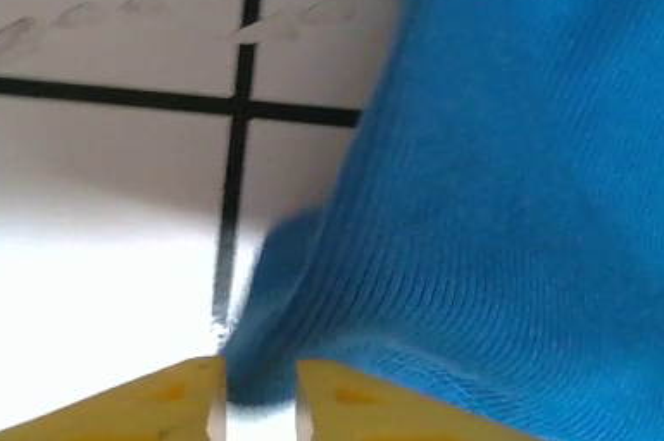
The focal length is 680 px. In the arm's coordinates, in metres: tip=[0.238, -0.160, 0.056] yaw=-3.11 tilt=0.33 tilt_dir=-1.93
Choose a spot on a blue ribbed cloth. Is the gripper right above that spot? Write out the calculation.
Blue ribbed cloth: at (554, 243)
Where the gripper would land: (228, 269)
Offset right in the picture ≈ 0.058 m
Offset up in the picture ≈ 0.010 m
Picture right, in the arm's axes = (cos(yaw), sin(yaw)) = (cos(-3.11), sin(-3.11)) = (-1.000, -0.032)
Picture up, in the arm's axes = (-sin(yaw), cos(yaw)) = (0.032, -1.000)
Move = offset right × picture right + offset up × picture up = 0.058 × (-1.000, -0.032) + 0.010 × (0.032, -1.000) = (-0.058, -0.012) m
New position = tip + move = (0.238, -0.160) + (-0.058, -0.012) = (0.180, -0.172) m
Length of the move = √((-0.058)² + (-0.012)²) = 0.059 m
Lined up (within 0.02 m)? 0.059 ≥ 0.02, so no
